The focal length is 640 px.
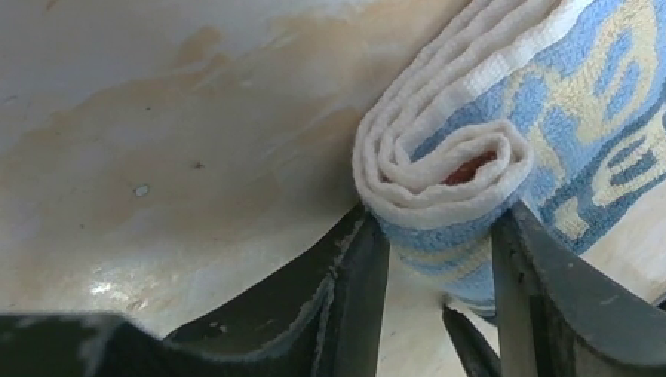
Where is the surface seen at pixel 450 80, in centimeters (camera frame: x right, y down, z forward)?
(2.3, -2.1, 12.4)

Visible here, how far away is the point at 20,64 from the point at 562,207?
144mm

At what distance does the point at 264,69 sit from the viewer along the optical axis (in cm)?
10.7

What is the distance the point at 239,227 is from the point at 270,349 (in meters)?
0.065

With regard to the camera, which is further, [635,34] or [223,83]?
[635,34]

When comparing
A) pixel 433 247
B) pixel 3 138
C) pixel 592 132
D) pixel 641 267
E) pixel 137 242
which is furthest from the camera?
pixel 641 267

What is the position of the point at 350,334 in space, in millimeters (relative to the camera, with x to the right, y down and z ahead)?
(3, 22, 100)

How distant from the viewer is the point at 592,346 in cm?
6.2

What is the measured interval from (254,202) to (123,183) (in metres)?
0.027

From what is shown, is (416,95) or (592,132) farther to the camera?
(592,132)

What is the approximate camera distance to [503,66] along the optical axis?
122mm

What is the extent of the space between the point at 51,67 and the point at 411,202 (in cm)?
6.8

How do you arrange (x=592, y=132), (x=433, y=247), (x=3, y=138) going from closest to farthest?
(x=3, y=138), (x=433, y=247), (x=592, y=132)

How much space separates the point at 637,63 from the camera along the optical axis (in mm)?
150

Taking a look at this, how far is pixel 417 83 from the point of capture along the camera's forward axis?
126mm

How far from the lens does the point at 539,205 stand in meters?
0.170

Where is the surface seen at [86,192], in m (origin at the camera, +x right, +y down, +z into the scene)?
(-0.036, 0.000, 0.103)

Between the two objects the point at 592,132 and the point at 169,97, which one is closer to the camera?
the point at 169,97

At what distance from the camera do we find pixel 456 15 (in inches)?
4.99

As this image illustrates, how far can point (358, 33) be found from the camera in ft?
0.374

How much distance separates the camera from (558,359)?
2.64 inches

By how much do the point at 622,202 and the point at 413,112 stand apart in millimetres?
119
